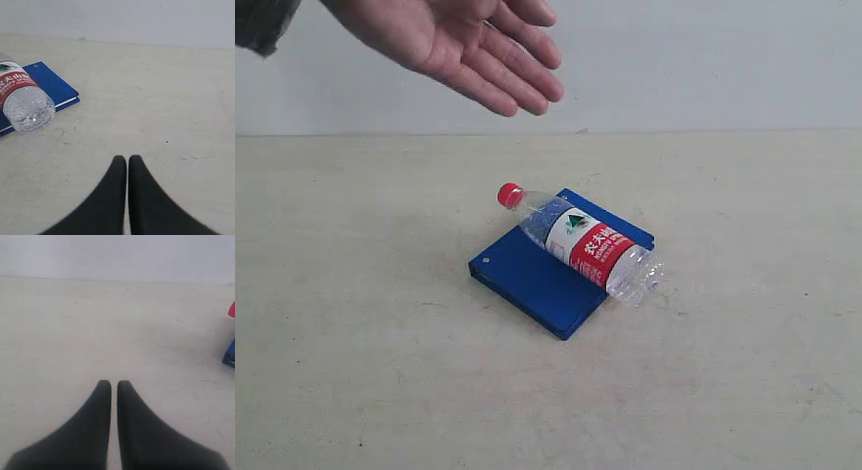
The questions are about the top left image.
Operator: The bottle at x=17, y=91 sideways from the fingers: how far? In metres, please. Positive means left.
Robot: +0.146
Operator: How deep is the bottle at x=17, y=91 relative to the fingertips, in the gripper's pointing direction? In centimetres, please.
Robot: 20.9
